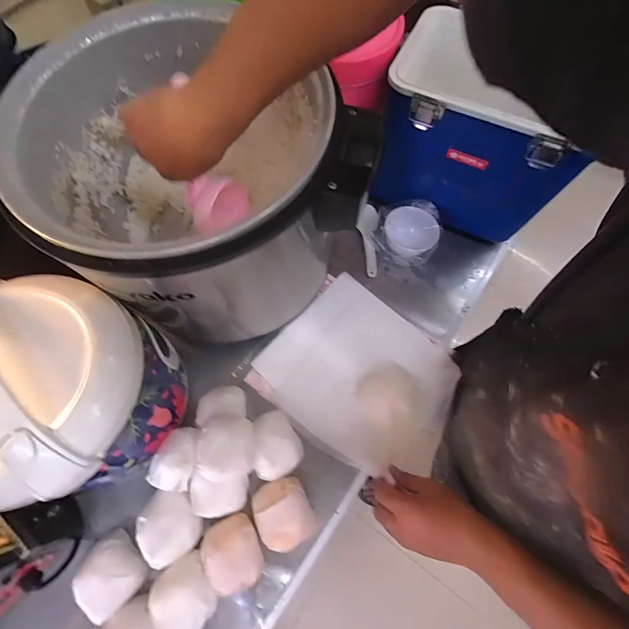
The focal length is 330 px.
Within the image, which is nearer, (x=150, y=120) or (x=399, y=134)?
(x=150, y=120)

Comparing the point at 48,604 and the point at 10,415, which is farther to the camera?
the point at 48,604

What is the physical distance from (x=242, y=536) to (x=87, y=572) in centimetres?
19.5

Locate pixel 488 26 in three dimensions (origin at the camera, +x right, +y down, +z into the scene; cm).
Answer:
(12.9, -21.3, 23.9)

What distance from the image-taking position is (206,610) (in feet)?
1.396

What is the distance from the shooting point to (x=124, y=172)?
50.7cm

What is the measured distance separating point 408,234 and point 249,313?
1.074 ft

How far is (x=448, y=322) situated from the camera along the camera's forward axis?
0.604 metres

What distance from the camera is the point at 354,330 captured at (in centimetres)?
59.4

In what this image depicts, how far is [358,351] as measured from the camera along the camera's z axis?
1.889ft

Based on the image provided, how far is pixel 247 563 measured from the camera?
0.431 m

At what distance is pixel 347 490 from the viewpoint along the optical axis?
1.685 ft

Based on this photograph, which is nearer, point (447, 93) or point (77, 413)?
point (77, 413)

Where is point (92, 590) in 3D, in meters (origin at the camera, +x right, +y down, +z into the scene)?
(-0.278, 0.346, 0.417)

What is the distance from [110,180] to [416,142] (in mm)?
478

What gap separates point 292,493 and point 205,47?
0.618 m

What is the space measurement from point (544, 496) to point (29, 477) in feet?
1.583

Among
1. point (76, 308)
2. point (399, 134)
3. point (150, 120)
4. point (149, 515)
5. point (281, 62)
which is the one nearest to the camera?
point (281, 62)

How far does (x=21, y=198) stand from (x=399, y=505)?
0.521 m

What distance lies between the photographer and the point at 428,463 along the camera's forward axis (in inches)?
19.02

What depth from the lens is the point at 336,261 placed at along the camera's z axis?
0.622 metres

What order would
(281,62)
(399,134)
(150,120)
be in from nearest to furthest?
1. (281,62)
2. (150,120)
3. (399,134)

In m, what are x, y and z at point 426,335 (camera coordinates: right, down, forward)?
(0.201, 0.037, 0.591)
